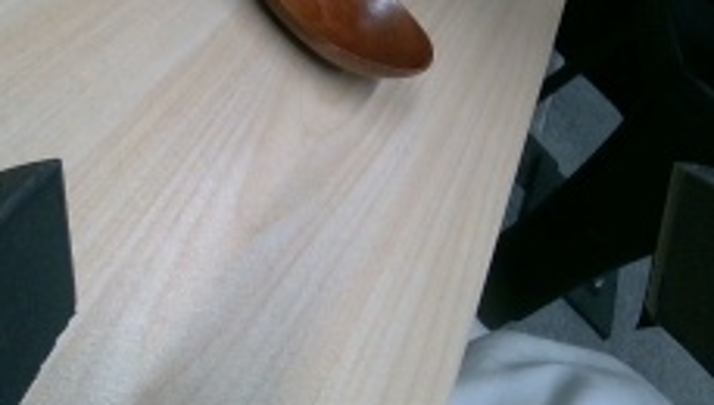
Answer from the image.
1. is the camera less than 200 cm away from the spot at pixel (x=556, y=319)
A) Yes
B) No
A
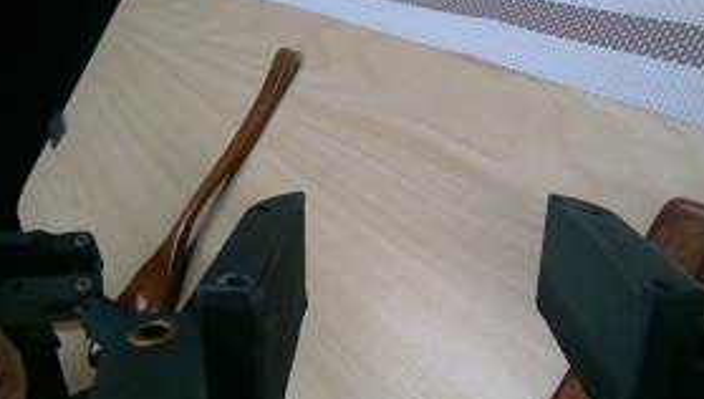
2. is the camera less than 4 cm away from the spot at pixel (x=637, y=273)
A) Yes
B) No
B
